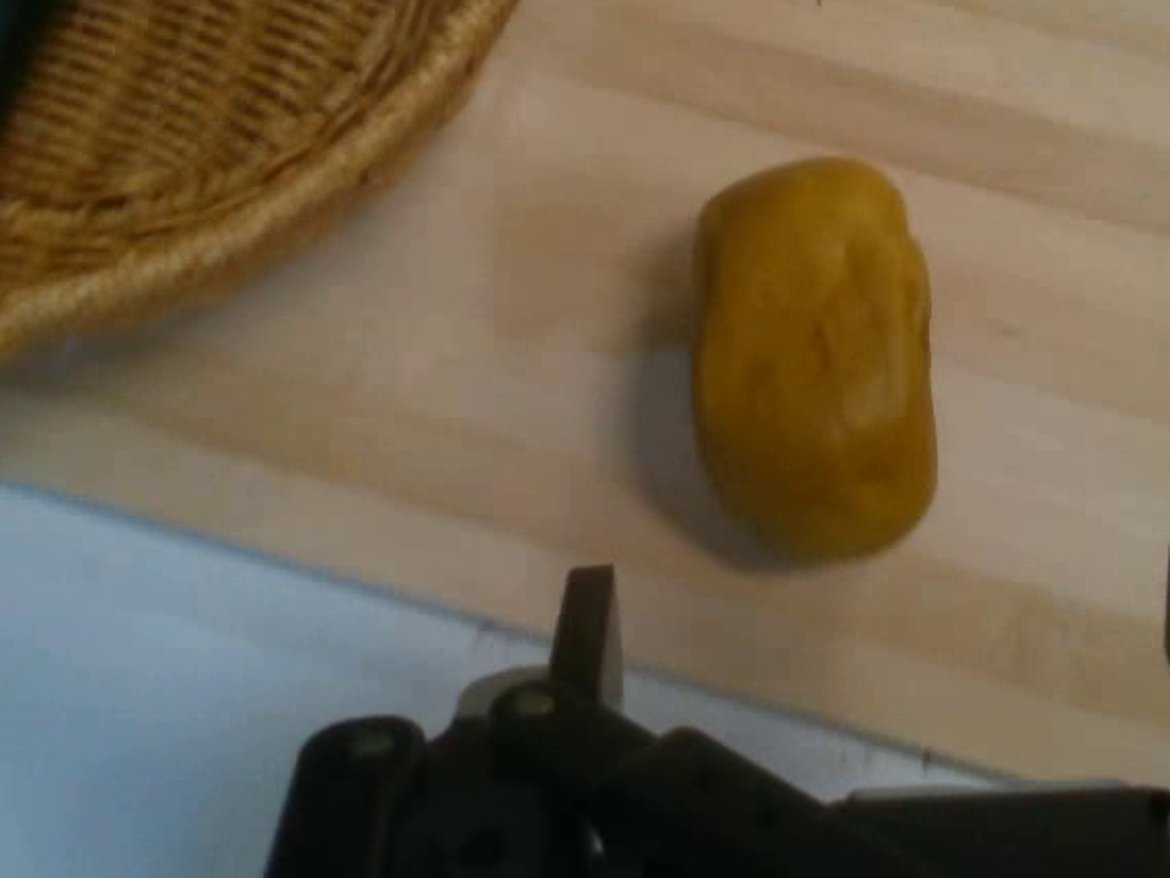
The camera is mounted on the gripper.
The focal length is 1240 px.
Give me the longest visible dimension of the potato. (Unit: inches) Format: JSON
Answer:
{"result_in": 3.4}
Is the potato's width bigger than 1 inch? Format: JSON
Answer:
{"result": true}
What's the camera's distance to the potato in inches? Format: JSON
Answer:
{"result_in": 9.7}
